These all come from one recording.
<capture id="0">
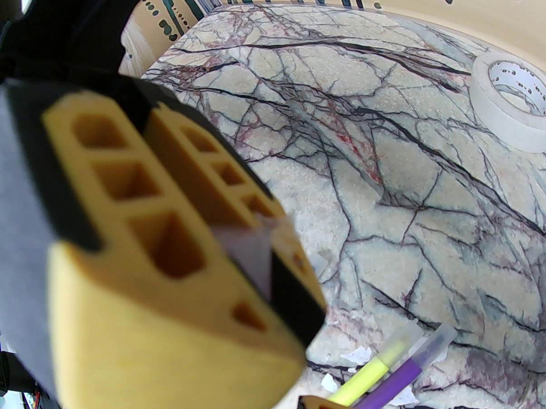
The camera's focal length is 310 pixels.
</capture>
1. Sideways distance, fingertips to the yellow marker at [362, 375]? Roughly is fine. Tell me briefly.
Best guess: 7 centimetres to the right.
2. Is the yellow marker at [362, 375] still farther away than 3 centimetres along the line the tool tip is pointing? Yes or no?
yes
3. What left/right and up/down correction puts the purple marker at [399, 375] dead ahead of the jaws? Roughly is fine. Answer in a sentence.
Adjust 9 centimetres to the right and 8 centimetres down.
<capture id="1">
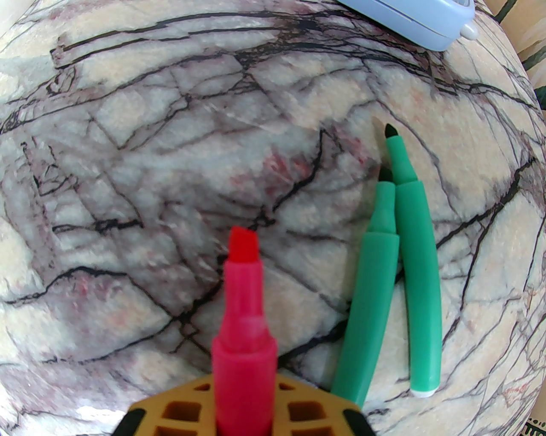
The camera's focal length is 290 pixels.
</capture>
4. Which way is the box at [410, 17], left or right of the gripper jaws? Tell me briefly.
Right, as far as I can tell.
